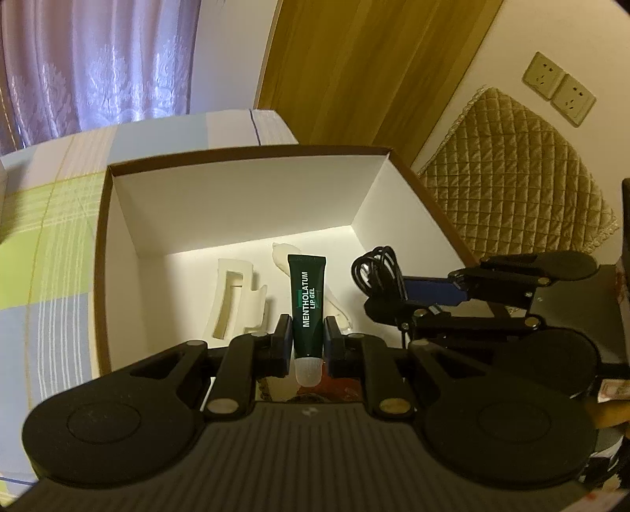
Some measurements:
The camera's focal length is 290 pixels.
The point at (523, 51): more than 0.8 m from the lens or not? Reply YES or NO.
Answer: NO
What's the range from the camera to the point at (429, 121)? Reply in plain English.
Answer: About 0.68 m from the camera.
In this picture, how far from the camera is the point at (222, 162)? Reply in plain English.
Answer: Estimated at 0.20 m.
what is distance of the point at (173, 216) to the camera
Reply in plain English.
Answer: 0.23 m or so.
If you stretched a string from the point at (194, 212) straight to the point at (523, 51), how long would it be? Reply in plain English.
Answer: About 0.73 m, straight-line.
